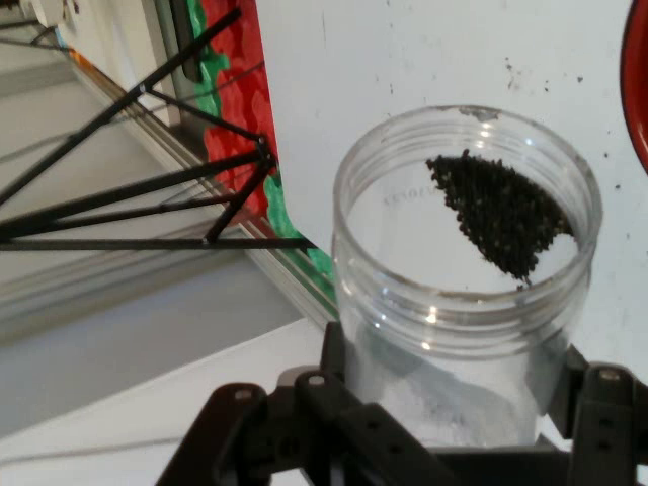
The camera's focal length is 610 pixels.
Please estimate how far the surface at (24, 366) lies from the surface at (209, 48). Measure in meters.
Straight line: 0.631 meters.
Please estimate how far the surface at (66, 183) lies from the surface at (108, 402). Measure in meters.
Straight line: 0.955 meters.
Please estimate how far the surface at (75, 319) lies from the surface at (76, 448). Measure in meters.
Straight line: 0.296 meters.
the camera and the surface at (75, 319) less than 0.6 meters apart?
no
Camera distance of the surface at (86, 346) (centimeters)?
Around 99.3 centimeters.
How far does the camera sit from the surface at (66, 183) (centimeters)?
I'd say 165.7 centimeters.
